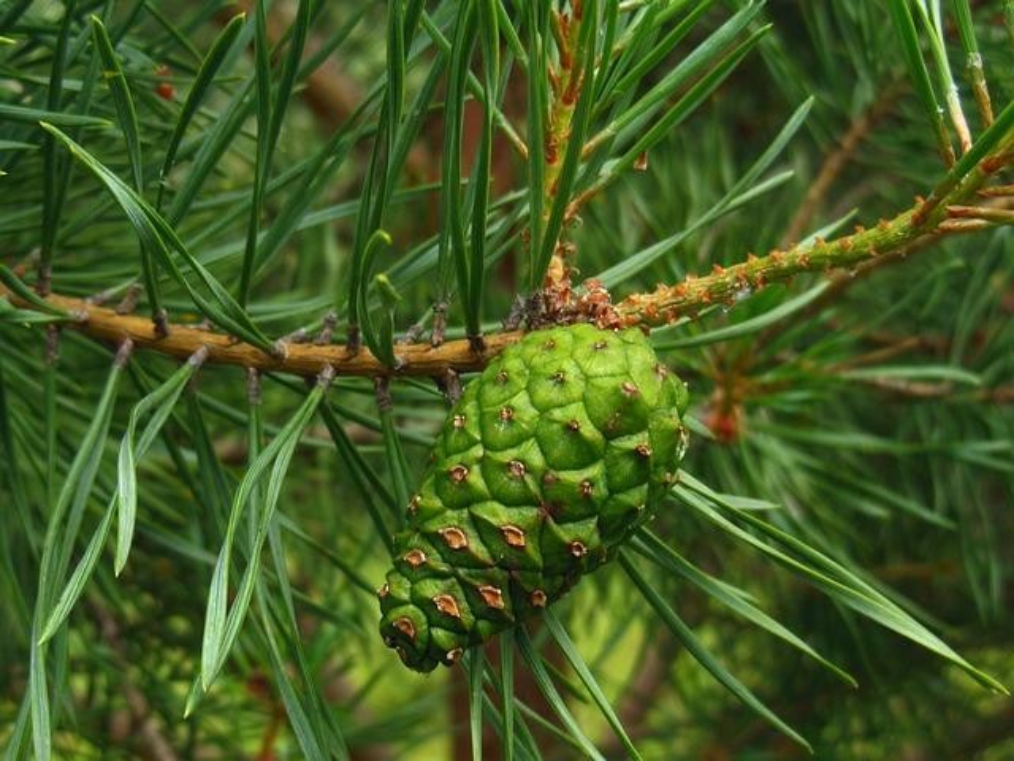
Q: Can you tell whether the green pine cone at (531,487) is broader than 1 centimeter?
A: yes
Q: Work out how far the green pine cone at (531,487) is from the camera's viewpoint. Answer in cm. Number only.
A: 20.7
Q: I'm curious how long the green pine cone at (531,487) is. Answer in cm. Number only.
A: 4.3
